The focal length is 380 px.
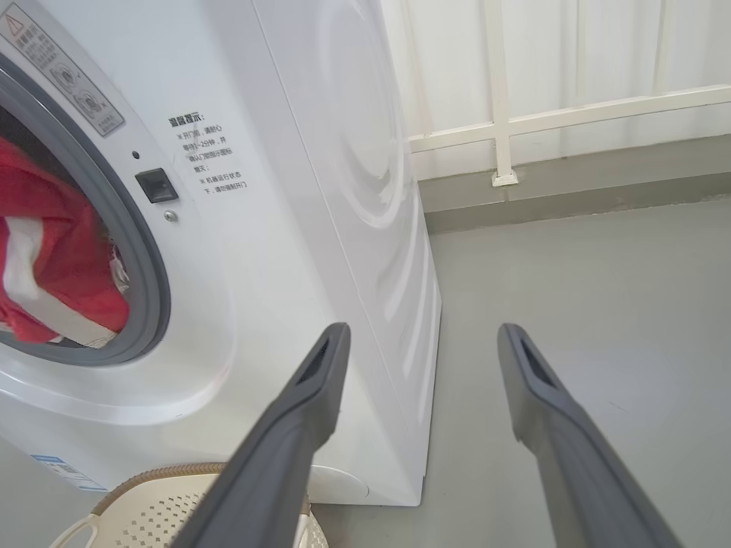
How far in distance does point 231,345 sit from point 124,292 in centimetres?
13.0

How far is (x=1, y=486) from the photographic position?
777mm

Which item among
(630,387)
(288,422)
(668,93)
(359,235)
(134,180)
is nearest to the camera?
(288,422)

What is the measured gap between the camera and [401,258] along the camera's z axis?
503 mm

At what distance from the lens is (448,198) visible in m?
1.165

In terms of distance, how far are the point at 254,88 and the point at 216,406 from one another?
31.0 cm

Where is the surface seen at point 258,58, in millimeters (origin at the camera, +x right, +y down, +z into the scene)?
(-61, -124, 231)

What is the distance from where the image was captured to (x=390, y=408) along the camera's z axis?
38.9 cm

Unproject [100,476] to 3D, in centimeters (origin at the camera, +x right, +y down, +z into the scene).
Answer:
(-41.1, 31.3, 58.9)

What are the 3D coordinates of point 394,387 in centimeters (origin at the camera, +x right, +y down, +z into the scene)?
(3.2, 12.9, 41.3)

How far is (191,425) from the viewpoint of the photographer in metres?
0.430

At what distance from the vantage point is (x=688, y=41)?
2.829ft

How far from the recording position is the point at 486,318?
76.3 cm

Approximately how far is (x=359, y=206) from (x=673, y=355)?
0.576m

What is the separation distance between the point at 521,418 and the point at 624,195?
3.611ft

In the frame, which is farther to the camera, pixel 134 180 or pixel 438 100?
pixel 438 100

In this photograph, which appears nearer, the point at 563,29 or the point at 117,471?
the point at 117,471

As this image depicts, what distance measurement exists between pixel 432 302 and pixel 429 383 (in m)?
0.177

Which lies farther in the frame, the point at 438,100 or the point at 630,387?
the point at 438,100

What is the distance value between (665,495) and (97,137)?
66.4 centimetres

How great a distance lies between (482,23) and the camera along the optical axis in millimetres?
987

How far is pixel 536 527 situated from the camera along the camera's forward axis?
0.413 meters

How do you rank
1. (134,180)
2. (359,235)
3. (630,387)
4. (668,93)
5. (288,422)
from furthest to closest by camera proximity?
(668,93), (630,387), (359,235), (134,180), (288,422)
